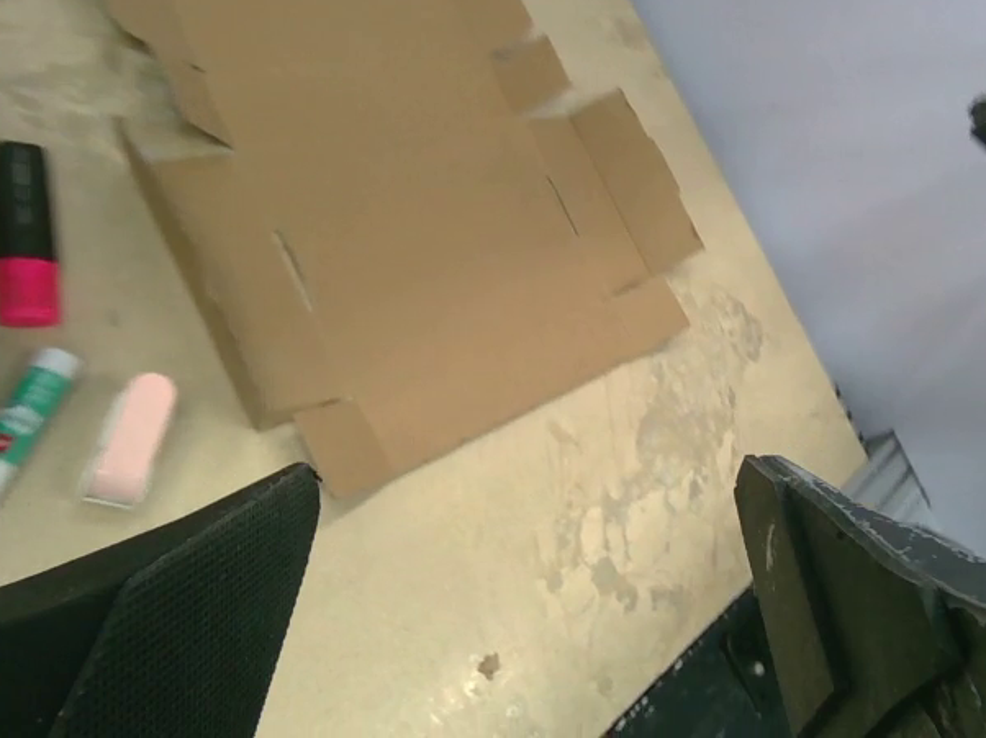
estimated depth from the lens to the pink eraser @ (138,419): 0.35 m.
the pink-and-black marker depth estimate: 0.37 m.
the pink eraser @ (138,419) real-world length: 0.07 m.
